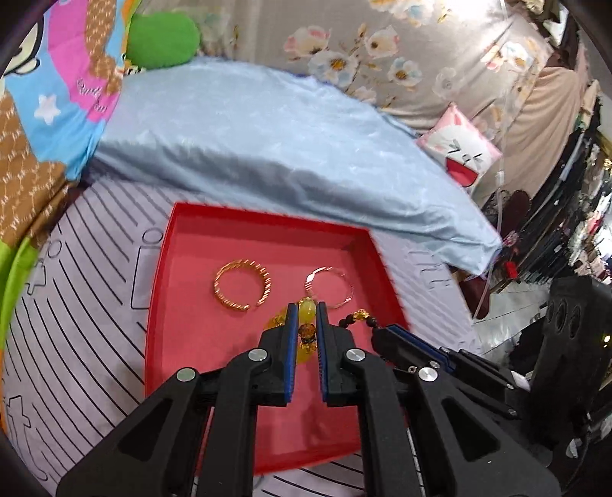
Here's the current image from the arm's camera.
Who's farther from the camera here, point (x=124, y=212) or point (x=217, y=163)?
Point (x=217, y=163)
Quick one: depth of point (x=240, y=330)? [centimetres]
20.7cm
camera to point (x=130, y=205) distance pls
[centimetres]
24.1cm
Compare the depth of point (x=243, y=272) and point (x=389, y=202). Which is farther?
Point (x=389, y=202)
How far is point (x=215, y=292) from me, looking through this camera? [centimetres]
22.0cm
need distance point (x=389, y=202) to point (x=124, y=212)
[centimetres]
45.7cm
